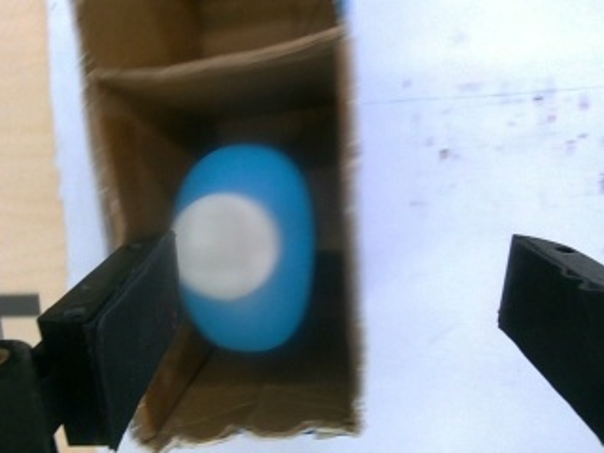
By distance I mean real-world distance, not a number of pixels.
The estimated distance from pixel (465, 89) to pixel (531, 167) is 3 inches.
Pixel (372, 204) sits 12 inches from the camera.
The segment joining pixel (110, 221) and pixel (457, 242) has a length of 10 inches.
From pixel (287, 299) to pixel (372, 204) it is 7 inches.
